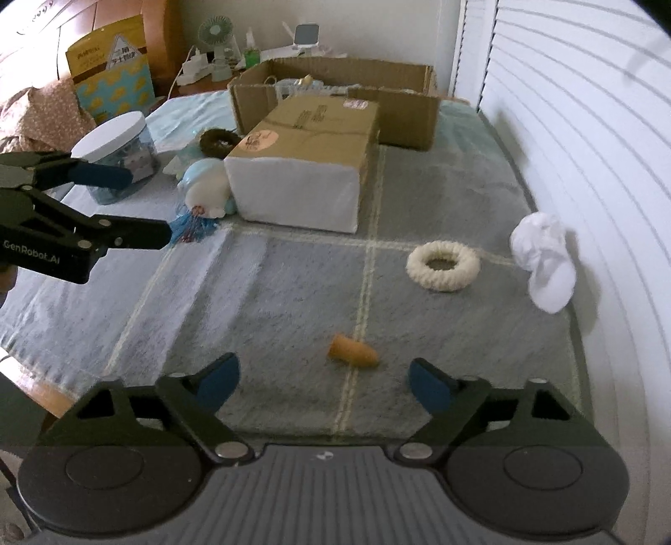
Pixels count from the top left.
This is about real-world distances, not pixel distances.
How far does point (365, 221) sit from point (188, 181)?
About 14.0 centimeters.

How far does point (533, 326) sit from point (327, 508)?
About 18.8 centimeters.

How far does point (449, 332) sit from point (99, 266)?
About 27.8 centimeters.

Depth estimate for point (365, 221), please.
About 23.3 centimeters.

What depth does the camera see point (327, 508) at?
About 3.9 centimeters.

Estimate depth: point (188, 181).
About 21.3 centimeters.

